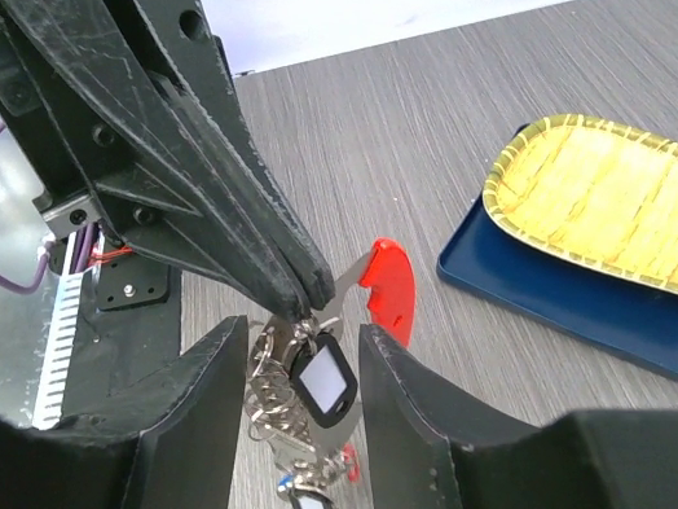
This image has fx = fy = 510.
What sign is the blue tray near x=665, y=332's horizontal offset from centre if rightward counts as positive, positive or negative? positive
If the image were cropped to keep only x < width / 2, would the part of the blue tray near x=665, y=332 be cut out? yes
